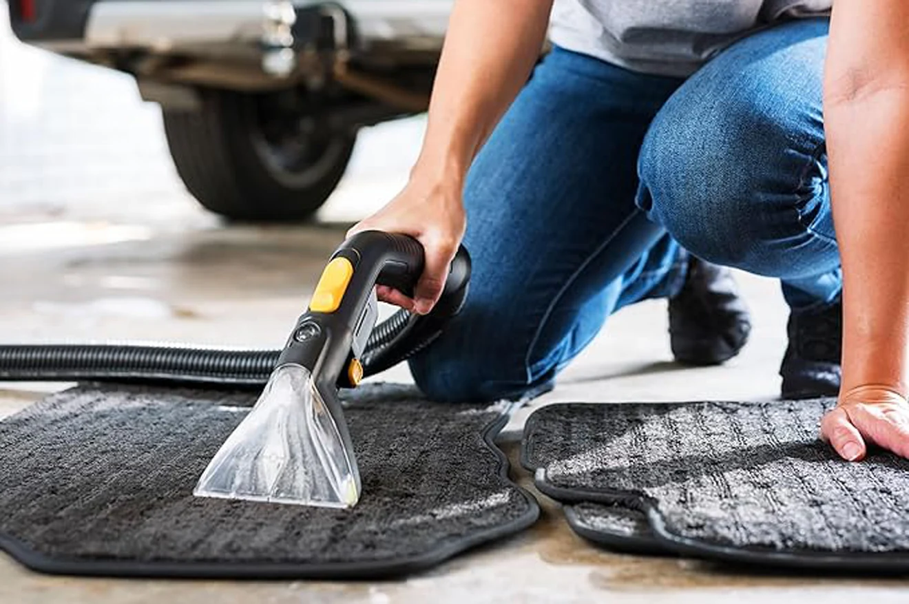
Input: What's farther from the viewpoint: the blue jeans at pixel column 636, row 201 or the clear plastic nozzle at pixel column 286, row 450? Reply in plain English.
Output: From the camera's viewpoint, the farther of the blue jeans at pixel column 636, row 201 and the clear plastic nozzle at pixel column 286, row 450 is the blue jeans.
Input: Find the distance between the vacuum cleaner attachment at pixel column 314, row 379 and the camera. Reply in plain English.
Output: The depth of the vacuum cleaner attachment at pixel column 314, row 379 is 144.2cm.
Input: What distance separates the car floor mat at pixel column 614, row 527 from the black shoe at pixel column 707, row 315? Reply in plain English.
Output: Between the car floor mat at pixel column 614, row 527 and the black shoe at pixel column 707, row 315, the distance is 68.9cm.
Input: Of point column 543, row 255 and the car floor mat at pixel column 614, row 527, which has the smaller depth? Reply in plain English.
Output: Between point column 543, row 255 and the car floor mat at pixel column 614, row 527, the one that comes first in depth is the car floor mat at pixel column 614, row 527.
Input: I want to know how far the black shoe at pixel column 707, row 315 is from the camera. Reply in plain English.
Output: The estimated depth of the black shoe at pixel column 707, row 315 from the camera is 207.4cm.
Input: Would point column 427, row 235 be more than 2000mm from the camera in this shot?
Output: No
